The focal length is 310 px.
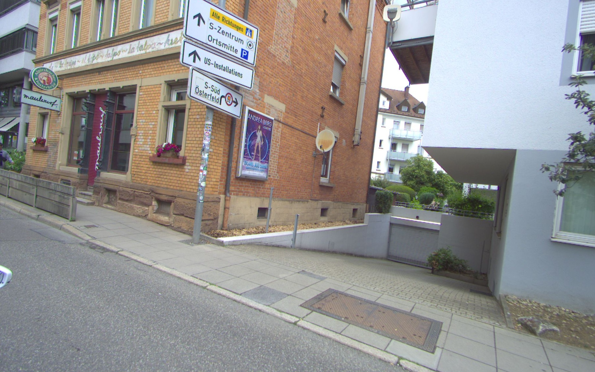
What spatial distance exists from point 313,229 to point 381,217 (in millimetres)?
7798

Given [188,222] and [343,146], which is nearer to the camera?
[188,222]

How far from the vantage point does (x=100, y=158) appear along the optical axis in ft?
34.3

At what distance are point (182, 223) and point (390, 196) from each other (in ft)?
44.7

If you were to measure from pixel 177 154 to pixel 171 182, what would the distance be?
0.75m

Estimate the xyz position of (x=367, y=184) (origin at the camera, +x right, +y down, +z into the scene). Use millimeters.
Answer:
(3908, -538, 17526)

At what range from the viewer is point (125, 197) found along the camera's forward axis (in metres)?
9.04

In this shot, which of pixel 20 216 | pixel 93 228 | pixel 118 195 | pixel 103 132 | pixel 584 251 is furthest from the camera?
pixel 103 132

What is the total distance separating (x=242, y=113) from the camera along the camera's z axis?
7.57 metres

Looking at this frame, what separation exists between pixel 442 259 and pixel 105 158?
1375 centimetres

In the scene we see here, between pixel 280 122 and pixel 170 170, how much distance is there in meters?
3.67

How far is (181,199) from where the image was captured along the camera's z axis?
25.4 feet

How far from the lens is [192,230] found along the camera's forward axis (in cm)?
745

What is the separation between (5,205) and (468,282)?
15662 millimetres

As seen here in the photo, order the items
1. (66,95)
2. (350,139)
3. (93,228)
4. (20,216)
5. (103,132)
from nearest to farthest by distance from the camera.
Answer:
(93,228) < (20,216) < (103,132) < (66,95) < (350,139)

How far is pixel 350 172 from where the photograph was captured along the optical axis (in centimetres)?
1525

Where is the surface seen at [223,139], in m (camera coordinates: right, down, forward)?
(-1.92, -1.36, 7.86)

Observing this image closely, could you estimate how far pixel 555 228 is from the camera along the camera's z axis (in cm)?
559

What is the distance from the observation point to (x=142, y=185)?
8.70 m

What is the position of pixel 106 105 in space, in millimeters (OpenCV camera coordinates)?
(-6240, -2770, 9906)

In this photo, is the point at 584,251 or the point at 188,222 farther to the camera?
the point at 188,222

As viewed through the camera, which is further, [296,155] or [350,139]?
[350,139]

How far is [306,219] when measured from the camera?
1178cm
